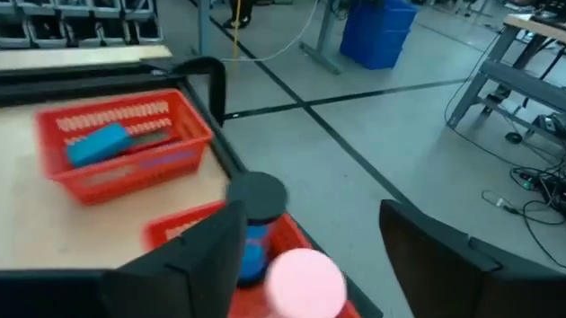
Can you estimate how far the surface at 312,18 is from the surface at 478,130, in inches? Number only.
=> 96.5
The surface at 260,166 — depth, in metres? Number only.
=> 1.586
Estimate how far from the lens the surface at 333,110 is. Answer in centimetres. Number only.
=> 214.8
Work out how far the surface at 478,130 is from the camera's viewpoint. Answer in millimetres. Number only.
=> 2228
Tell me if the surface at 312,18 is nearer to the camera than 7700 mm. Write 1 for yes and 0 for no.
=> 1
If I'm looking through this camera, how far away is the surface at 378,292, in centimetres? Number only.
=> 113.9
